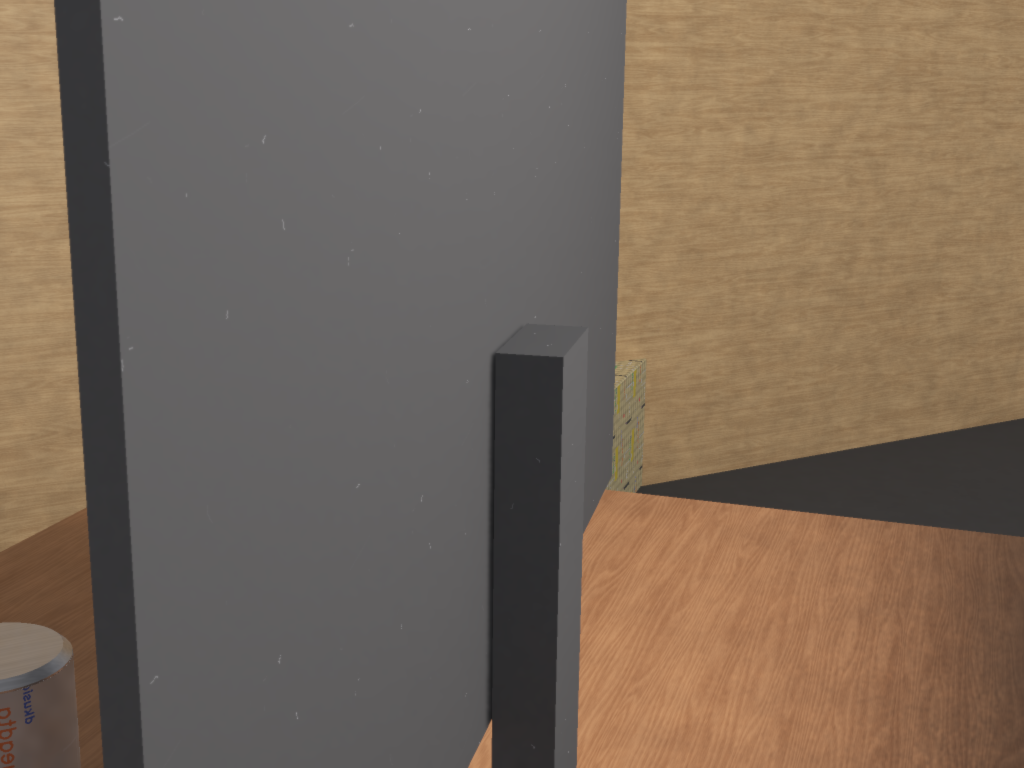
[INFO] deeper of the point at [704, 333] and the point at [583, 748]: point at [704, 333]
[INFO] deeper of the point at [911, 592] and the point at [528, 127]: point at [911, 592]
[INFO] deeper of the point at [1013, 610] and the point at [8, 634]: point at [1013, 610]
